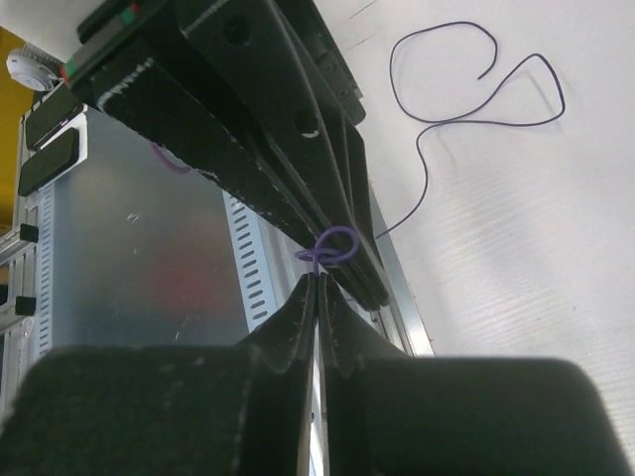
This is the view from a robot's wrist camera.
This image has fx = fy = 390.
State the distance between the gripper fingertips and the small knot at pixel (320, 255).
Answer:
1.5 cm
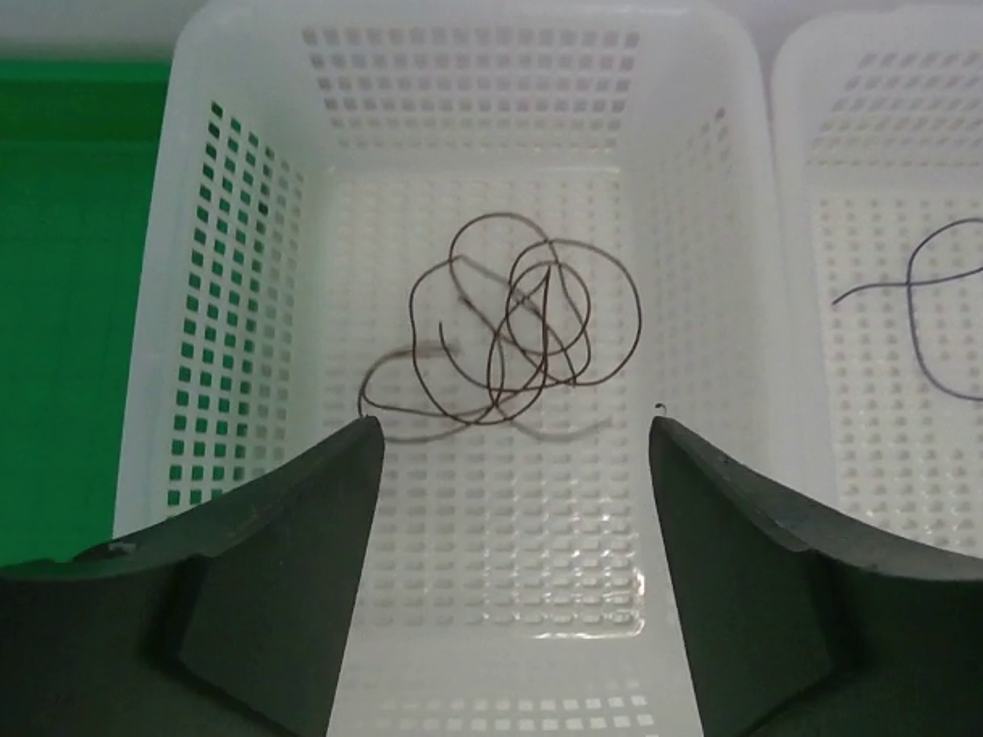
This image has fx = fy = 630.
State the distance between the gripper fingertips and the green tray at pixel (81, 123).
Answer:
37.9 cm
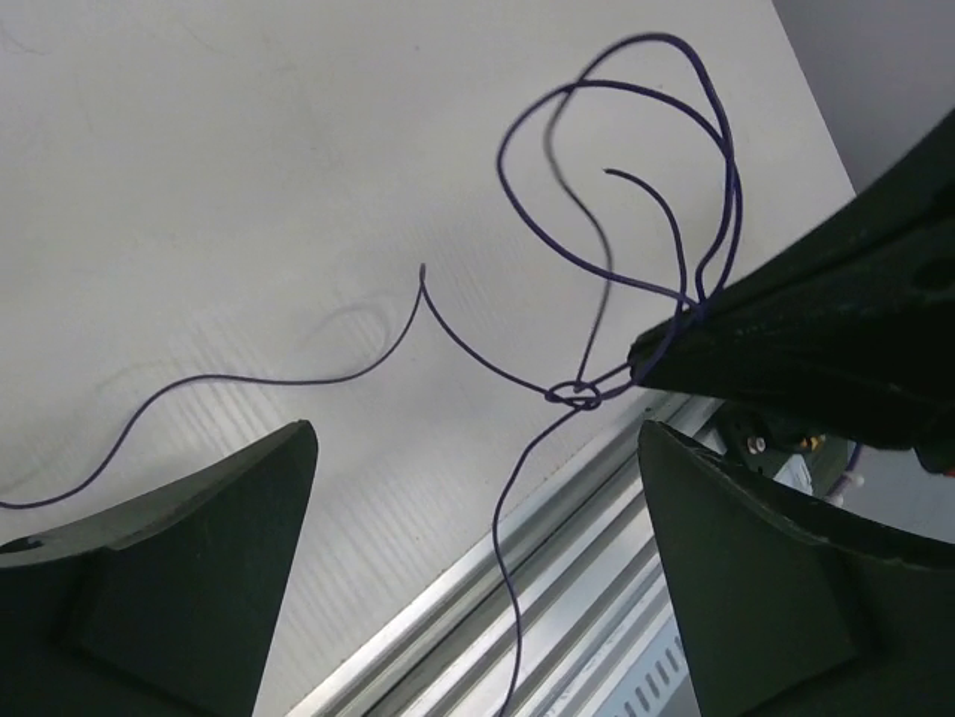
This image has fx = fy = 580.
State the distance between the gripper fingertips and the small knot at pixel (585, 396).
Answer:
23.2 cm
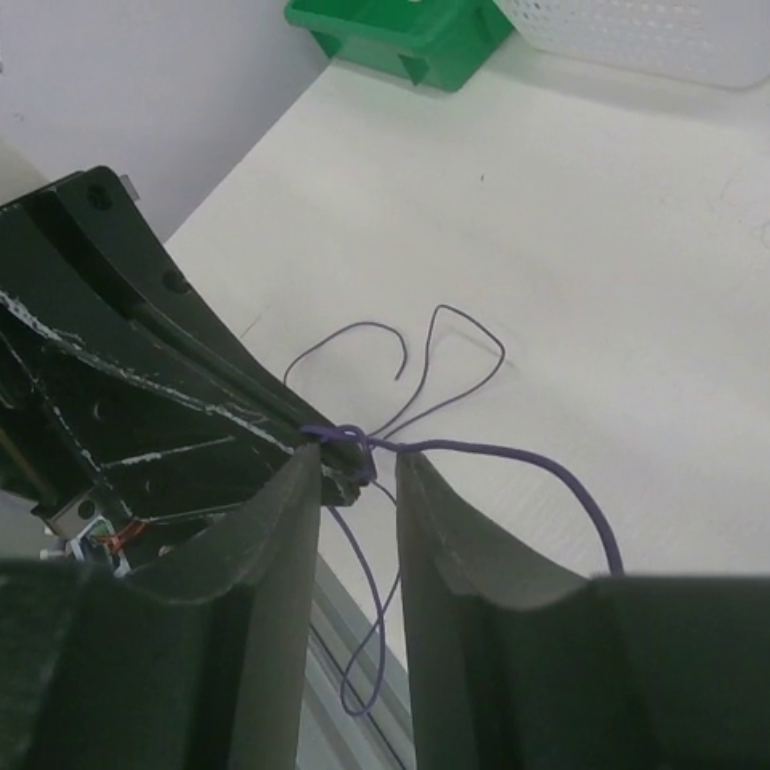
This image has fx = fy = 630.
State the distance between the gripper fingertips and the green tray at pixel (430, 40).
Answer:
44.1 cm
